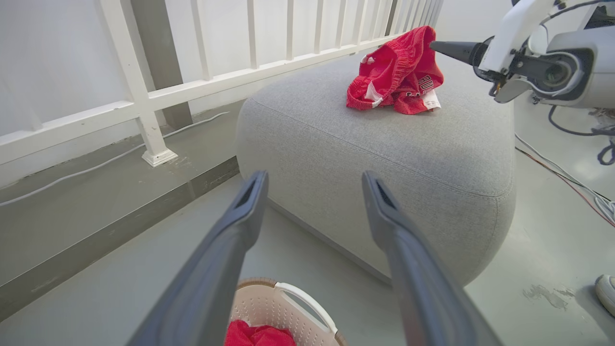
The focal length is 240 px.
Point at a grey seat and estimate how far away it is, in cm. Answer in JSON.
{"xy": [384, 144], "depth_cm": 36.5}
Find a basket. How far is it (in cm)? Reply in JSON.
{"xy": [307, 300], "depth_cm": 32.9}
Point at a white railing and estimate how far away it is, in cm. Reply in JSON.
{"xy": [140, 91], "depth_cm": 55.2}
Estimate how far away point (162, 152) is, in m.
0.665
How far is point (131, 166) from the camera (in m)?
0.640
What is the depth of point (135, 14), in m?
0.658
